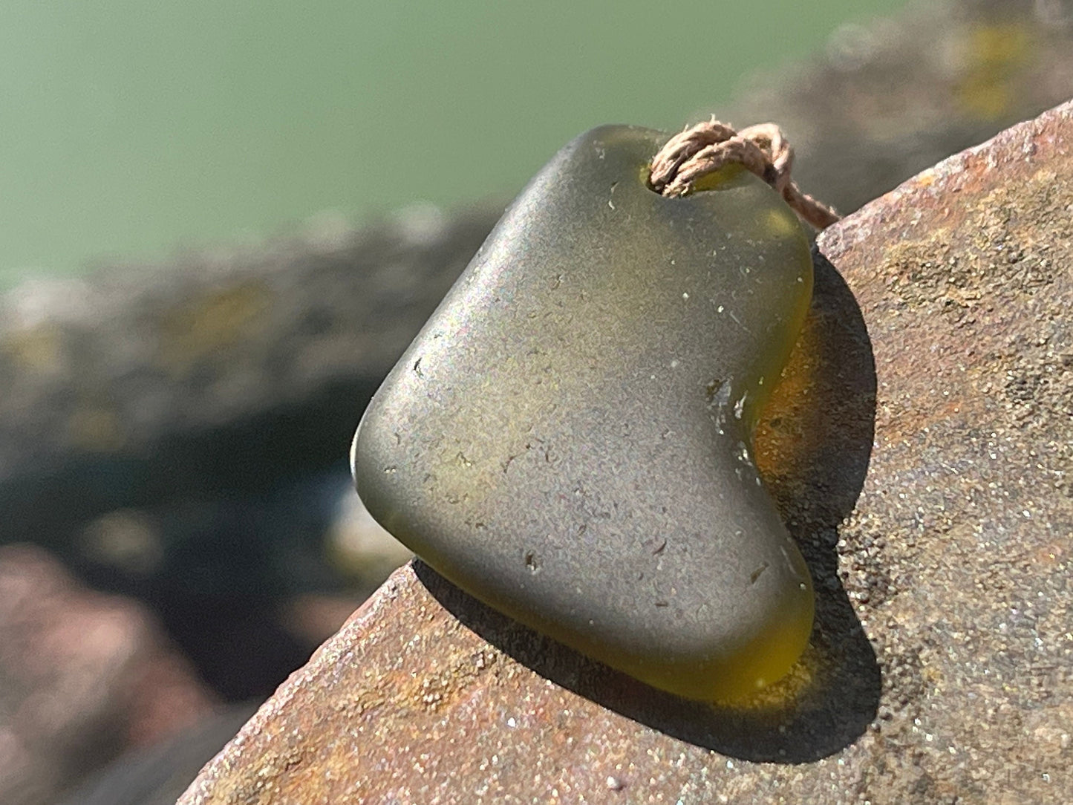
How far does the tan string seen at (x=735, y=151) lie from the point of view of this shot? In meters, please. around 0.075 meters
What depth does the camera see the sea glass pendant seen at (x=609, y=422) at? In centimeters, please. around 6.7 centimeters
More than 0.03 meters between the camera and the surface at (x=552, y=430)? yep
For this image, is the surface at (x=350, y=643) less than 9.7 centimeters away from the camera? yep
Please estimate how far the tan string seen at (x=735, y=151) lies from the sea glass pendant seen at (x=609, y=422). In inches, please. around 0.7 inches
